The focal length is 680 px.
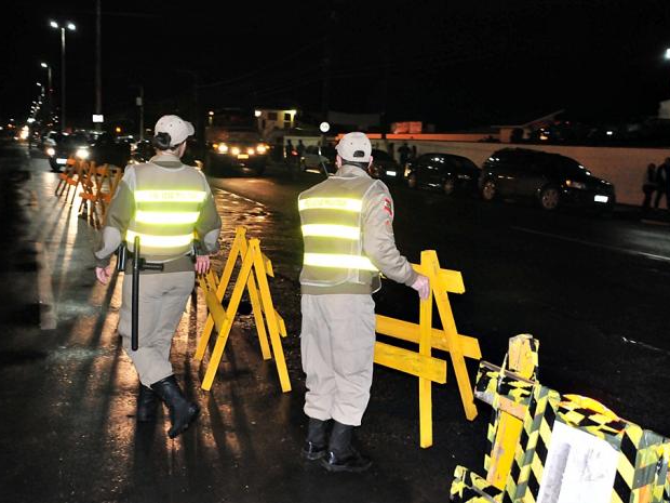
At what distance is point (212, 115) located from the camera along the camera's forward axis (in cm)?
3257

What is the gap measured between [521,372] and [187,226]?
7.57 feet

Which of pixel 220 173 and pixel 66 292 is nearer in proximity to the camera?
pixel 66 292

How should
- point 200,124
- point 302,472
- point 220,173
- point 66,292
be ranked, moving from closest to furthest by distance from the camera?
point 302,472 < point 66,292 < point 220,173 < point 200,124

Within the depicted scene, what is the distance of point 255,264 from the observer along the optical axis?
5.35 m

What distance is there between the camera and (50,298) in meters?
7.68

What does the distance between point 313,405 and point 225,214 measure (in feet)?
39.6

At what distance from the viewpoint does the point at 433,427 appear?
4.64m

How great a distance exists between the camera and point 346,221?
149 inches

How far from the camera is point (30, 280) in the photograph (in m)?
8.51

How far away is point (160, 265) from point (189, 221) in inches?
13.2

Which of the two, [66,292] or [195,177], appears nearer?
[195,177]

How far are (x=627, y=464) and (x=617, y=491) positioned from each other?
0.12 m

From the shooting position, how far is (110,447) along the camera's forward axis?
4.09 m

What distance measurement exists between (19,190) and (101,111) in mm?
13883

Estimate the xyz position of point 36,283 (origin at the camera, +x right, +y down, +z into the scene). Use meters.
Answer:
(-3.65, 0.40, 8.34)

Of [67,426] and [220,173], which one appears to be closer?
[67,426]

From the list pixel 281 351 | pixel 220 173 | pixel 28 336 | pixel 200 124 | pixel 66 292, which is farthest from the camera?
pixel 200 124

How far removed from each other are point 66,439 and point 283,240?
322 inches

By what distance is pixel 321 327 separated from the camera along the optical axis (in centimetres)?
391

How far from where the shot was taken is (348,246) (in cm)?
381

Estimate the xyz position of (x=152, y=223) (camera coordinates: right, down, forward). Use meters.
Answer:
(-1.11, -0.17, 4.15)

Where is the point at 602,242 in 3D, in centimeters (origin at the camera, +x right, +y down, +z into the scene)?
(531, -17, 1359)
